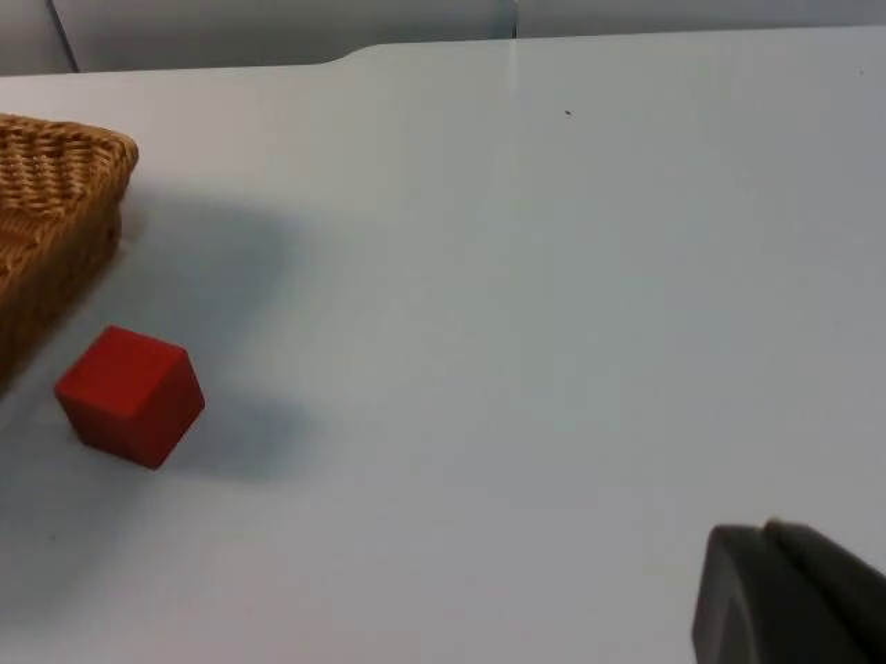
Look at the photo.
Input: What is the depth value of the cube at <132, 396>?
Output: 42.8 centimeters
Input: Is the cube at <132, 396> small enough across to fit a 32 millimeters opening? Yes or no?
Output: no
